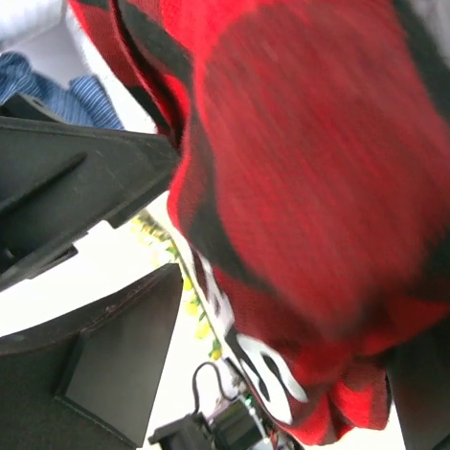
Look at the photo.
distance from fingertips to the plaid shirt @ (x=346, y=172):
8.6 cm
